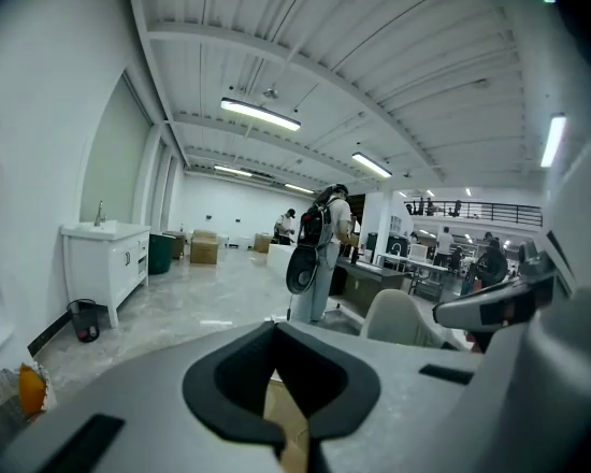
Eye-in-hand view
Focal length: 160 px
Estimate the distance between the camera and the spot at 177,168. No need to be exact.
Approximately 3.6 m.
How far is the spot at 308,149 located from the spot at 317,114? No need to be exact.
Approximately 1.3 m.
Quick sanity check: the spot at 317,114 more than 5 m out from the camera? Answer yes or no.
No.
